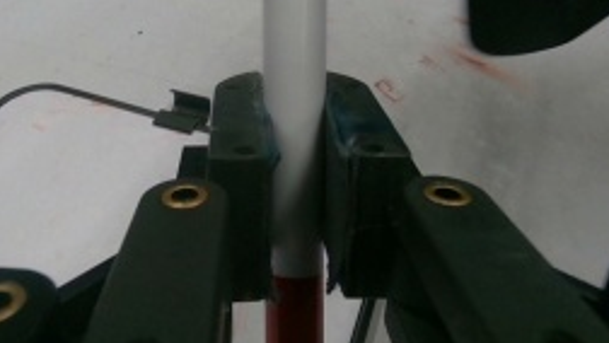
How far away from the viewer does point (95, 68) sit?

22.3 centimeters

depth from camera for point (474, 223)

6.4 centimeters

How much distance separates the camera from the white marker seen at (293, 44)?

7.4 centimeters

